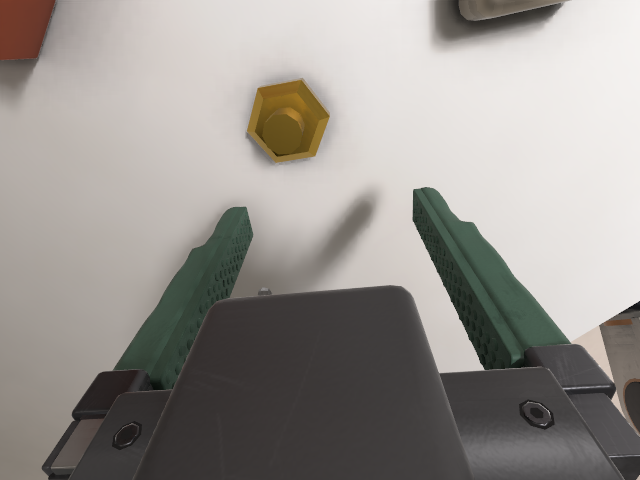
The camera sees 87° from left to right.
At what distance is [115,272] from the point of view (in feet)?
0.848

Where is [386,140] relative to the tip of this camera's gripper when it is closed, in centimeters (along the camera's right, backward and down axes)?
(3.5, -3.7, -4.7)

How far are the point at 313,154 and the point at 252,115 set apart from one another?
4.0 cm

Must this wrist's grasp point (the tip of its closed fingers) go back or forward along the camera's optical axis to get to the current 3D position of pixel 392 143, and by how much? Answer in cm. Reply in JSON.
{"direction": "forward", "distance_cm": 3.7}

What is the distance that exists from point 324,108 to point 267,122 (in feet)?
0.130

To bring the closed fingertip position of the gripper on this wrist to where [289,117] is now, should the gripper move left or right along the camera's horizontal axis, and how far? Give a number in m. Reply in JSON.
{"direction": "left", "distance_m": 0.020}

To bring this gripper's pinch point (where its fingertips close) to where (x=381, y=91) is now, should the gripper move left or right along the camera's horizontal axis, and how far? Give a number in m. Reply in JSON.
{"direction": "right", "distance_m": 0.030}

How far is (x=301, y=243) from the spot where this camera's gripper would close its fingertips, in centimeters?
7.8

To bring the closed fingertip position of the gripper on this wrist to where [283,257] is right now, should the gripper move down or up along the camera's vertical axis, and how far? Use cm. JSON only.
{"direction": "down", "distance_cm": 2.6}

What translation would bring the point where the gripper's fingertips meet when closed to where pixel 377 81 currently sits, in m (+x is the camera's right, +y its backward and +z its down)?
(0.027, -0.020, -0.075)

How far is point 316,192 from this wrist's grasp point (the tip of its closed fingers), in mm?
58

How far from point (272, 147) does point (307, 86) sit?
0.042 m

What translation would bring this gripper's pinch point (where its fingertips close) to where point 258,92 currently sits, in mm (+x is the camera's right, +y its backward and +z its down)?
(-38, -12, -65)

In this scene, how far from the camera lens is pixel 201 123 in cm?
20.2

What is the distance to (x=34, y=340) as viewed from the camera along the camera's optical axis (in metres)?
0.298

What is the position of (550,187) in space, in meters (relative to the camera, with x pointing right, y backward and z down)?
(0.148, -0.218, -0.034)

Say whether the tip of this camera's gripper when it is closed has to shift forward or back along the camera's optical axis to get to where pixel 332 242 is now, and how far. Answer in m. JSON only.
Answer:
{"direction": "forward", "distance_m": 0.073}

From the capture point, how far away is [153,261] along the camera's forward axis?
9.95 inches

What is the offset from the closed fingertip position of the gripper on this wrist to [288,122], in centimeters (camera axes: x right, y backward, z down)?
(-2.0, 0.4, -4.3)

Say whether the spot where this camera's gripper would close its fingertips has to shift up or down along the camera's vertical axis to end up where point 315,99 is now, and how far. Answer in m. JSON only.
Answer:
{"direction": "up", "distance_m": 0.062}
